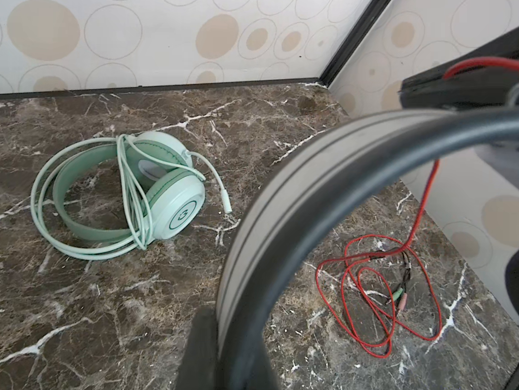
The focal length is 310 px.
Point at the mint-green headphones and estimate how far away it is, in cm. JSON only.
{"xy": [162, 181], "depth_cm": 40.8}
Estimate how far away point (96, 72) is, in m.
0.600
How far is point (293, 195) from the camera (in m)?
0.068
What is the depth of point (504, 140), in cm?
6.4
